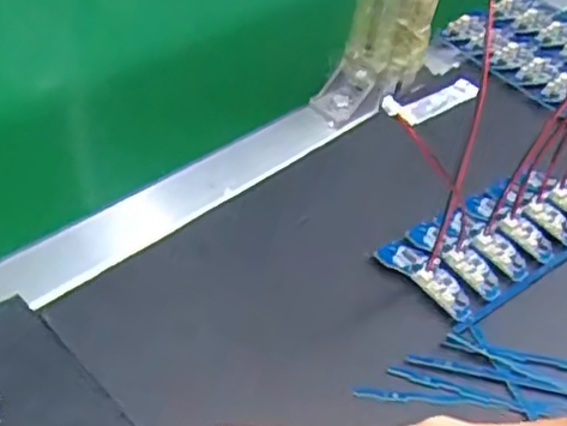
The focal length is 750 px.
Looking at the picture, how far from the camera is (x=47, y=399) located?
0.373 meters

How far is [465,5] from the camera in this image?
1537mm

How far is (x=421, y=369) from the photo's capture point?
1.335 ft

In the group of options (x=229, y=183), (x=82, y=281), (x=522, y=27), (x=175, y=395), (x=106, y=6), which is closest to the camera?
(x=175, y=395)

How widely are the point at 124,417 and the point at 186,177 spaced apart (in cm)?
18.2

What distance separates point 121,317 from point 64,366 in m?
0.039

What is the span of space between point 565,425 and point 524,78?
37.6 centimetres

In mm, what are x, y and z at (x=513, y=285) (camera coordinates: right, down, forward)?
(137, 43, 452)

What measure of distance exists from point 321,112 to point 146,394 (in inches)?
10.24

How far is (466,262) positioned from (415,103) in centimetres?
16.2

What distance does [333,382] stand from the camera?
40.1 centimetres

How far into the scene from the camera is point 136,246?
18.26 inches

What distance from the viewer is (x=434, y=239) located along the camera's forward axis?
46.7cm

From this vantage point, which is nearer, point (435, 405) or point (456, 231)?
point (435, 405)

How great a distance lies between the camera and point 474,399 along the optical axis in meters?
0.401

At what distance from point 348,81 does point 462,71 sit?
0.106 m

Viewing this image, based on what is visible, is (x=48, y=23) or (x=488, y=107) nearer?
(x=488, y=107)

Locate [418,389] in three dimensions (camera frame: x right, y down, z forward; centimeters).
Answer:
(7.1, 9.1, 40.0)

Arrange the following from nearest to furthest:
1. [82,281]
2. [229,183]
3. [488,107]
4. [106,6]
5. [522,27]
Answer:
[82,281] → [229,183] → [488,107] → [522,27] → [106,6]

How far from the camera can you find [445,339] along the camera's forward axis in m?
0.422

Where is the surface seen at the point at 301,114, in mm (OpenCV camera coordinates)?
(14, -74, 560)

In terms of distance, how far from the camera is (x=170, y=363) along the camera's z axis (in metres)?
0.396
